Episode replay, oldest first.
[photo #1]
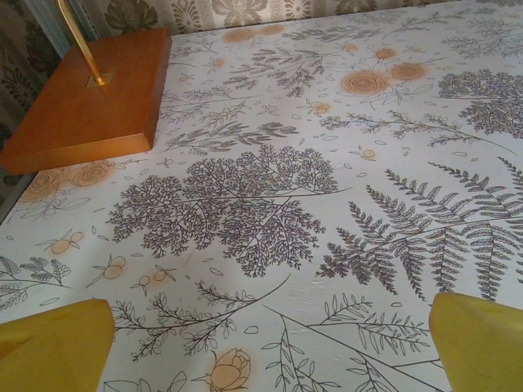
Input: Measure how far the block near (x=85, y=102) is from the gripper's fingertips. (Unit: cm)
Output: The fingertips are 28.2cm from the block near (x=85, y=102).
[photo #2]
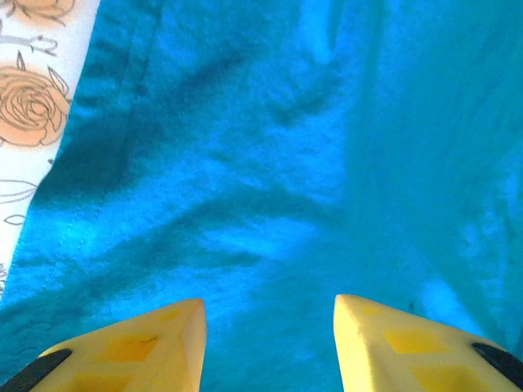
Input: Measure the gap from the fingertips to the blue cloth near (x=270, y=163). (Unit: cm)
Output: I estimate 8.1cm.
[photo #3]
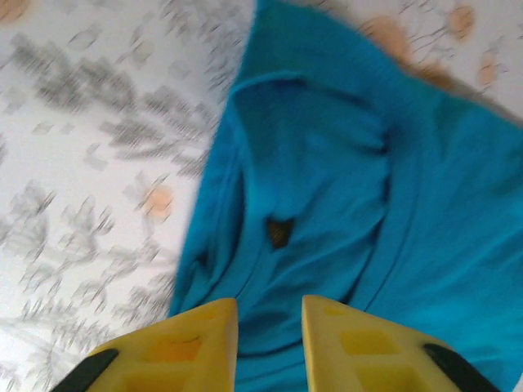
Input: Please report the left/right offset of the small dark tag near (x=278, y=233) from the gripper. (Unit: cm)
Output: Best guess: 0.5cm right.
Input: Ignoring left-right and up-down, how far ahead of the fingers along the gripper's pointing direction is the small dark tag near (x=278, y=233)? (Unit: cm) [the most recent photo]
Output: 6.6cm.
